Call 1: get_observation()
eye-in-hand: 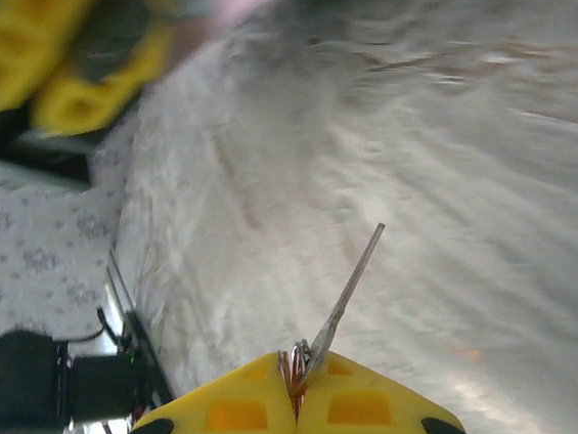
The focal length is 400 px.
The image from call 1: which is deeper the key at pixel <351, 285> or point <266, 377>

key at pixel <351, 285>

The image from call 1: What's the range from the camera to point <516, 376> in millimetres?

107

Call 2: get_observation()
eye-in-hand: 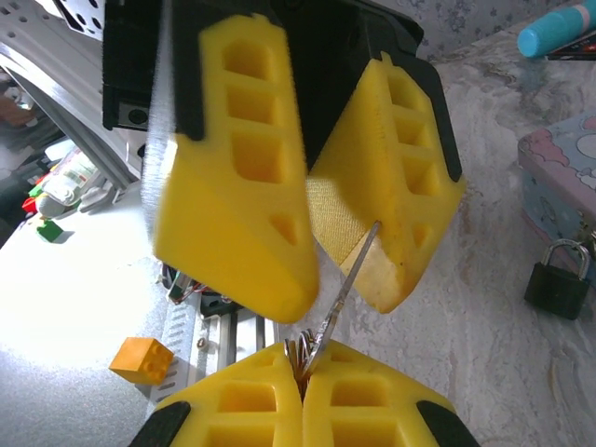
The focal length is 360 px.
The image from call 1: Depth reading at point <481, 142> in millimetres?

124

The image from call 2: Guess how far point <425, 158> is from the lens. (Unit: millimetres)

92

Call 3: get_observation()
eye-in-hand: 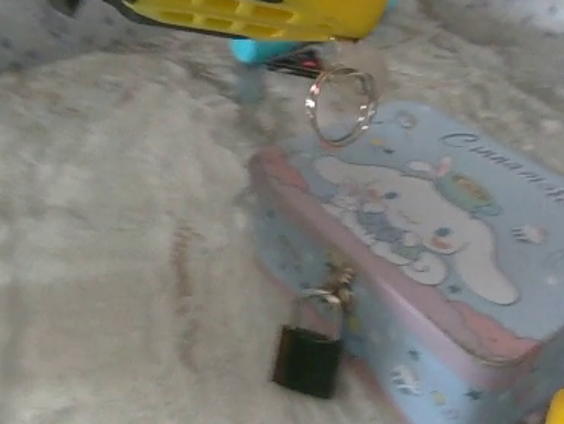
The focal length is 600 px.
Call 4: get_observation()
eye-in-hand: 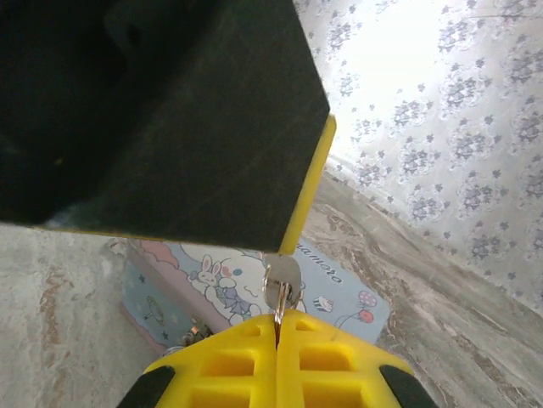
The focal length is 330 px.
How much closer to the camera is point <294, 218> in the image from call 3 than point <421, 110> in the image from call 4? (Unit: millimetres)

265

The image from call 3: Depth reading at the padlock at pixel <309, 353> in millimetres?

287

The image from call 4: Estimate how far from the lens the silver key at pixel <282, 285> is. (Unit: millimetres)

96

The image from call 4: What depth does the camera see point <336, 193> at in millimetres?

597

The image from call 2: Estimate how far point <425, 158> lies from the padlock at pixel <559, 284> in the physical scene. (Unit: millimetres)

208

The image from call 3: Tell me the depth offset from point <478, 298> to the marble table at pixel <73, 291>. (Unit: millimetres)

102

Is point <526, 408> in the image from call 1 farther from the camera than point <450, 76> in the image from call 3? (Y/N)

N

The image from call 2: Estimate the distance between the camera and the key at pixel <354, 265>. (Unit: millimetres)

90

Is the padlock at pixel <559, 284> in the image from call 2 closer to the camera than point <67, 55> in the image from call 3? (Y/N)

Y

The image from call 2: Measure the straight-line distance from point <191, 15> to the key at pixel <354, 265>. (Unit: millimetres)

66

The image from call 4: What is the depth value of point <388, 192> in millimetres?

628

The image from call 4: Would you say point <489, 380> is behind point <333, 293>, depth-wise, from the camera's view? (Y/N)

Y

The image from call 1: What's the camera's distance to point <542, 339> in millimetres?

103

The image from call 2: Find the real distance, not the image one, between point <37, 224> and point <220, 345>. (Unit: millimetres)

615

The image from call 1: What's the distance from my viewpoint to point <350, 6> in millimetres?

188

